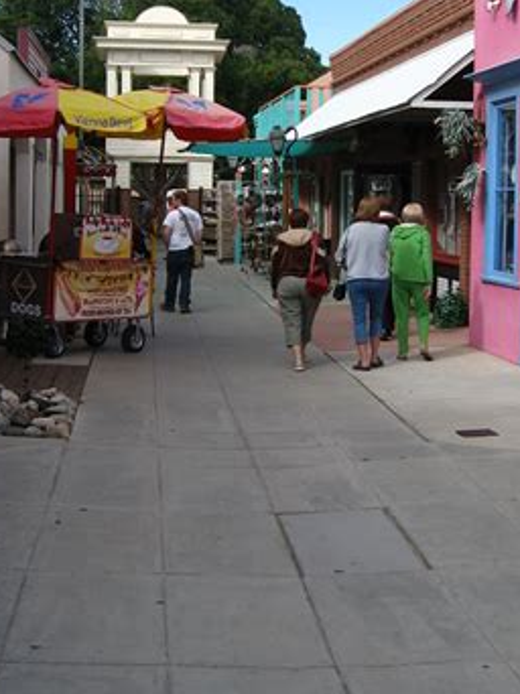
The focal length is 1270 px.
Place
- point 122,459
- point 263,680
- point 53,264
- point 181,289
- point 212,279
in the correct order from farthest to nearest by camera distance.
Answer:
point 212,279
point 181,289
point 53,264
point 122,459
point 263,680

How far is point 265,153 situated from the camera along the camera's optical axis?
25157mm

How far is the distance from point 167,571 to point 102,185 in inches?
1185

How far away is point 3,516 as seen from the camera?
661 centimetres

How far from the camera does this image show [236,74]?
57.2m

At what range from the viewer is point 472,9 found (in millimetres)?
15656

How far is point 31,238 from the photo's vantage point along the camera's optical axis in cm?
2278

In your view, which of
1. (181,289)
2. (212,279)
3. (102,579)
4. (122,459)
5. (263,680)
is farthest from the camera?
(212,279)

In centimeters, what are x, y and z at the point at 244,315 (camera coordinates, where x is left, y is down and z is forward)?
(21, -45, 1794)

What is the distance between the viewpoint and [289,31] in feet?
215

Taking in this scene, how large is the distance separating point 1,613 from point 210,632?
0.85m

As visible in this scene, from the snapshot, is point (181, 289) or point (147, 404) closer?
point (147, 404)

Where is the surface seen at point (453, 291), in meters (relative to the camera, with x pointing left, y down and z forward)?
(-2.49, -0.72, 16.25)

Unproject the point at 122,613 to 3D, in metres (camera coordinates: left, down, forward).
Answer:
(0.56, 1.08, 5.28)

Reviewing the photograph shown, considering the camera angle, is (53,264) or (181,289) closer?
(53,264)

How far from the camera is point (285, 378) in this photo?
1177 centimetres

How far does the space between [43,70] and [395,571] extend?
746 inches

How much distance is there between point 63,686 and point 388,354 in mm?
9124

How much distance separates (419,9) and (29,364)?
385 inches

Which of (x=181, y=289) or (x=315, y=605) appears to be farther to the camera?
(x=181, y=289)

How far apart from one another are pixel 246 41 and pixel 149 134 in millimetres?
52956

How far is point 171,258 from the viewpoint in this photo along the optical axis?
59.7ft

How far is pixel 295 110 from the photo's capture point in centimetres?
2965
